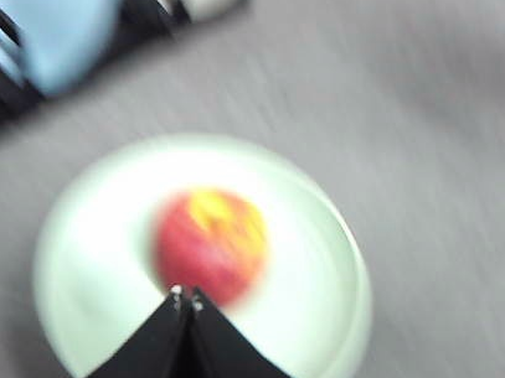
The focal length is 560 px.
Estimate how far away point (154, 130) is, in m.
0.455
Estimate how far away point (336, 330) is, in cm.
34.6
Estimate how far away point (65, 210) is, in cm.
37.3
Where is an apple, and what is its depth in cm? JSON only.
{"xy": [211, 244], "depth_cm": 34.2}
